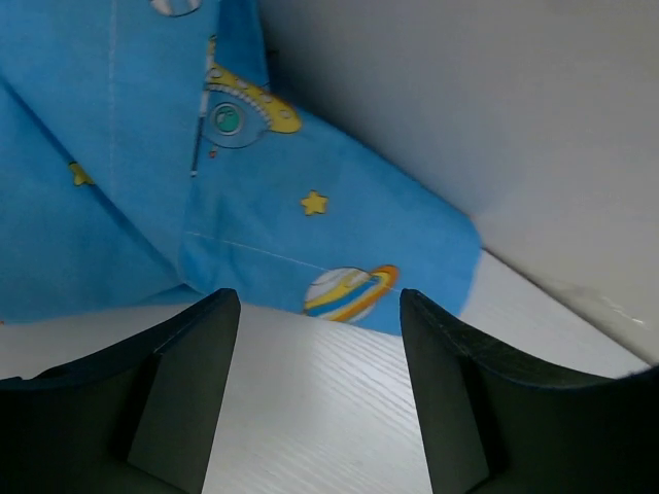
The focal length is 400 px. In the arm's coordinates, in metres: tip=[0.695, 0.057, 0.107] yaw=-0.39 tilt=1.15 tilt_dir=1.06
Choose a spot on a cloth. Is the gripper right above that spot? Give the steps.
Cloth: pixel (163, 180)
Spot straight below the gripper: (294, 311)
Gap right in the image ~ -0.058 m
Gap up in the image ~ 0.044 m
Image right, in the arm's axes = (cos(yaw), sin(yaw)) = (cos(-0.39), sin(-0.39)) = (0.925, -0.380)
Image up, in the arm's axes = (-sin(yaw), cos(yaw)) = (0.380, 0.925)
Move = gap right * image right + gap up * image up = -0.058 * (0.925, -0.380) + 0.044 * (0.380, 0.925) = (-0.037, 0.063) m
Goal = tip + move = (0.695, 0.057) + (-0.037, 0.063) = (0.658, 0.120) m
Length of the move = sqrt((-0.037)**2 + 0.063**2) = 0.073 m
Lined up (within 0.02 m)? 0.073 >= 0.02, so no
